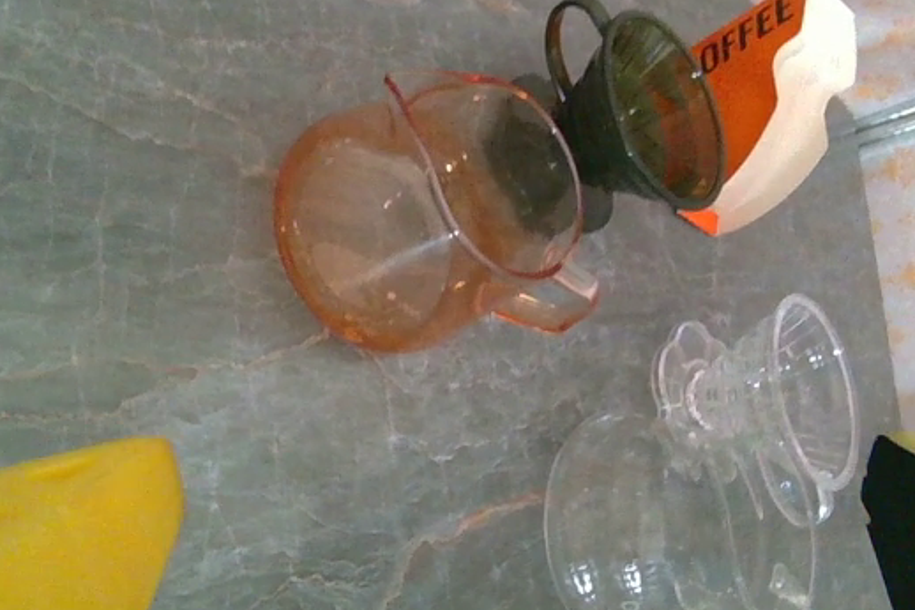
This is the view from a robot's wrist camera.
The forward distance from the fingertips along the tool axis to the orange jug is 169 mm.
Measured at the fingertips, my distance to the dark green dripper is 317 mm.
Relative to the jaws, the side-to-side position of the orange jug is 48 mm to the left.
